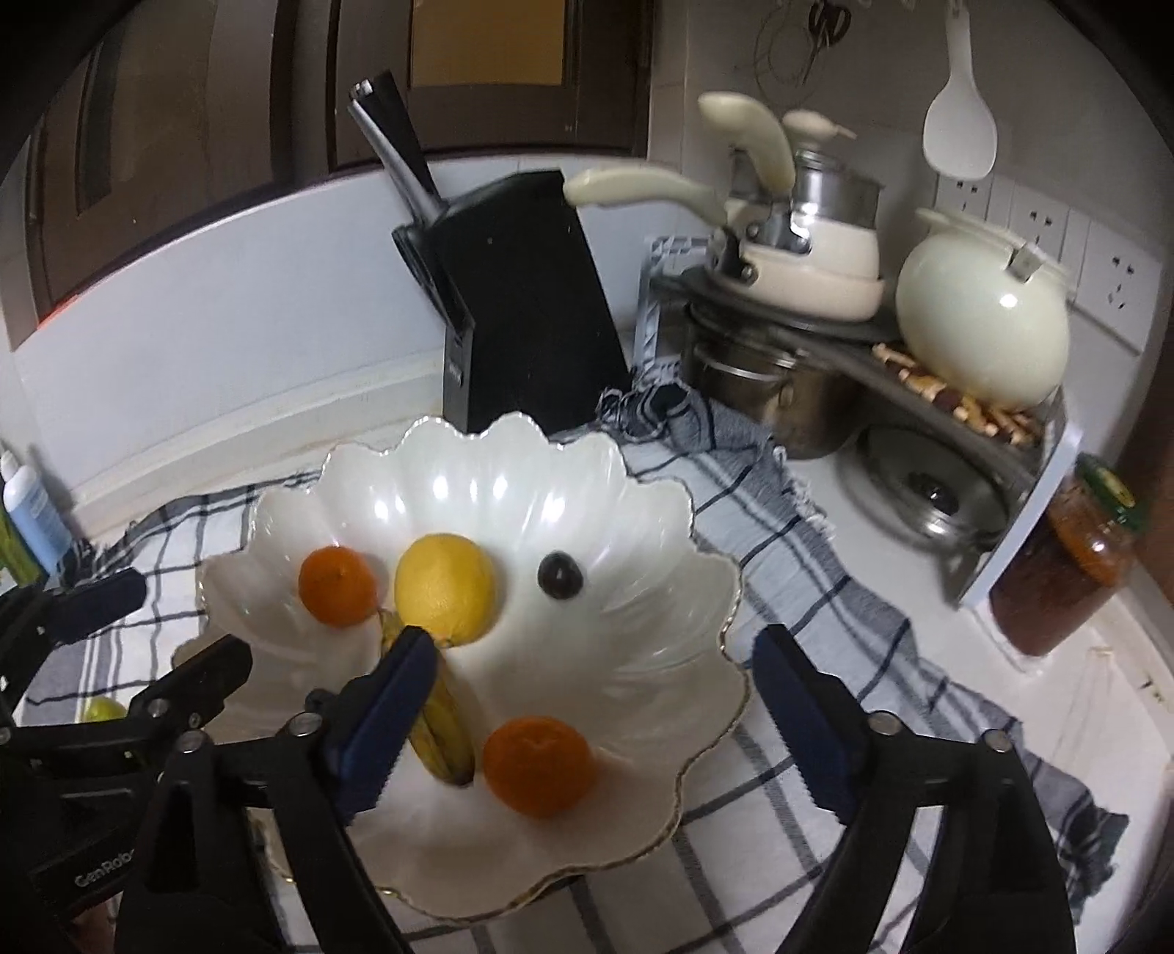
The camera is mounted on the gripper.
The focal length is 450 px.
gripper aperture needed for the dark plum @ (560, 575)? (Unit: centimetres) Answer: 2.9 centimetres.
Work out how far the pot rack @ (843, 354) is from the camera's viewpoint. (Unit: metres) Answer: 0.284 metres.
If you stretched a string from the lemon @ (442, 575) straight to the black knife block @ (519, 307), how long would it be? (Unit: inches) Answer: 8.2 inches.
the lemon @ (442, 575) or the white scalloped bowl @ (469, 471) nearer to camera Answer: The lemon.
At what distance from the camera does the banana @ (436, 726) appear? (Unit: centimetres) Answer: 17.4 centimetres.
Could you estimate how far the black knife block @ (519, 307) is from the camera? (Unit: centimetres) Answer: 31.1 centimetres.
